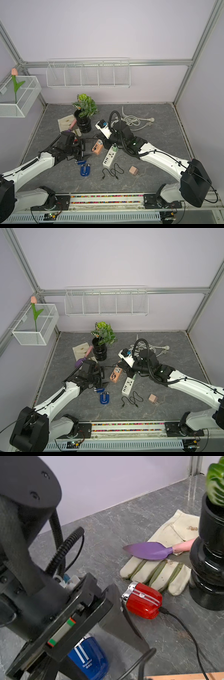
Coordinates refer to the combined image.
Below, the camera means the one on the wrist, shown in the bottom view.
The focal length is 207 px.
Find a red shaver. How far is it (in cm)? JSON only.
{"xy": [144, 601], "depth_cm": 36.3}
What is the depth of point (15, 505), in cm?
11.9
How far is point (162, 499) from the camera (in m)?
0.63
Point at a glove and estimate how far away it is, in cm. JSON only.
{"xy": [160, 575], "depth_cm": 42.8}
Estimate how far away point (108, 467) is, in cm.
58.4
